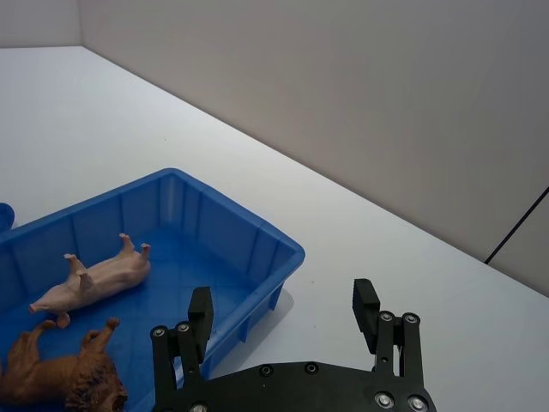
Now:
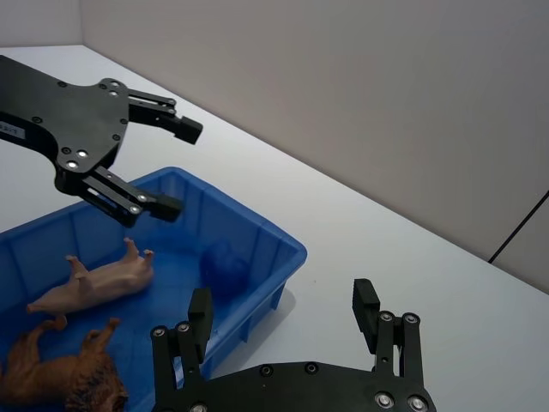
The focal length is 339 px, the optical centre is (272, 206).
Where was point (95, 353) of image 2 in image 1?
[95, 352]
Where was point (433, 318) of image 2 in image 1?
[432, 319]
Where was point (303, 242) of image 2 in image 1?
[301, 243]
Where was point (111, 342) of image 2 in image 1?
[110, 341]
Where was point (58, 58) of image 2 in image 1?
[57, 60]
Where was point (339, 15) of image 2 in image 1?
[337, 18]
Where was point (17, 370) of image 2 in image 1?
[17, 369]
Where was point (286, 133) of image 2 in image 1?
[285, 134]
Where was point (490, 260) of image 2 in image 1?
[486, 261]
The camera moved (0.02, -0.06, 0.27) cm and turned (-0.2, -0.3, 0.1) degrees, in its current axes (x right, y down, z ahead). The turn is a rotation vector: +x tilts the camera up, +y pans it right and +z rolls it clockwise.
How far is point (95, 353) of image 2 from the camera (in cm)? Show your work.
In image 1: (95, 352)
Lens distortion: small
Corrected for the turn = (95, 352) rotated by (0.2, 0.3, -0.1) degrees = (98, 351)
Parallax in x = 98 - 95 = 3 px, too small to triangulate
Depth ~ 23.0 cm
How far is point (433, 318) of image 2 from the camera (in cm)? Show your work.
In image 1: (432, 319)
Lens distortion: small
Corrected for the turn = (432, 319) rotated by (0.2, 0.3, -0.1) degrees = (434, 318)
Parallax in x = 434 - 433 = 1 px, too small to triangulate
Depth ~ 36.9 cm
